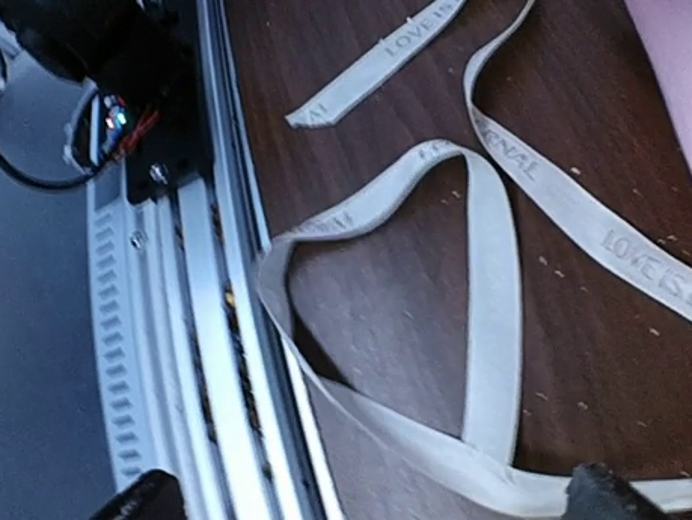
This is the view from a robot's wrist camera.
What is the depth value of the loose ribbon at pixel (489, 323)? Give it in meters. I'd say 0.231 meters.
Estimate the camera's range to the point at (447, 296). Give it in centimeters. About 24.1 centimeters from the camera.
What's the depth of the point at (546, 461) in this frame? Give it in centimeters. Around 20.5 centimeters.
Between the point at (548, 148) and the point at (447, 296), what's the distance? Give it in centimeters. Best guess: 9.0 centimeters.
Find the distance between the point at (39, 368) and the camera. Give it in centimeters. Roughly 33.6 centimeters.
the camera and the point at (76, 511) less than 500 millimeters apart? Yes.
